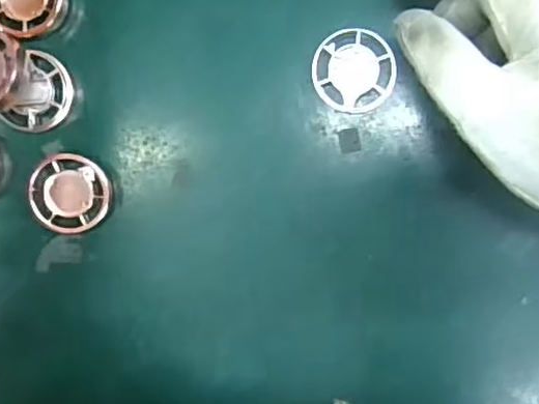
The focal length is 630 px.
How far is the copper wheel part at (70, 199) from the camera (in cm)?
31.3
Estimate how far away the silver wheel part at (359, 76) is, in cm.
30.3
